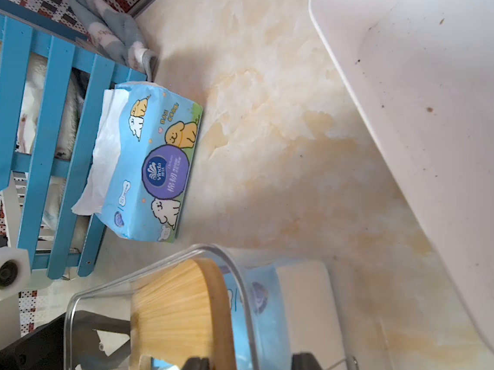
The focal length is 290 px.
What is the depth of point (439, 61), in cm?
15.7
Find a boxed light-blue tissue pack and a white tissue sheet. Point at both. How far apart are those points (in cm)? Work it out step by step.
Boxed light-blue tissue pack: pixel (150, 122), depth ≈ 26.1 cm
White tissue sheet: pixel (115, 98), depth ≈ 30.2 cm
Gap in the image plane ≈ 6.1 cm
Depth gap = 30.2 - 26.1 = 4.1 cm
Straight-line distance = sqrt(gap in the image plane^2 + depth gap^2) = sqrt(6.1^2 + 4.1^2) = 7.3 cm
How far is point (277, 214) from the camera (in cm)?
22.4
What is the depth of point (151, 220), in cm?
28.4
